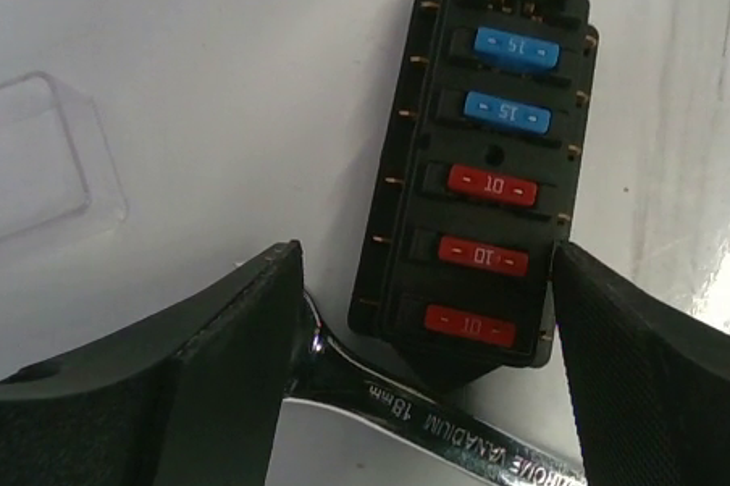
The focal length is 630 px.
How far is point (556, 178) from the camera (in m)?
0.147
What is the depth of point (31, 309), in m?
0.161
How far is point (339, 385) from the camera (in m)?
0.158
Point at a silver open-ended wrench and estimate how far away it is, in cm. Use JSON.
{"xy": [331, 378], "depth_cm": 15.8}
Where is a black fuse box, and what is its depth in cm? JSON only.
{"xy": [475, 196], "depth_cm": 14.3}
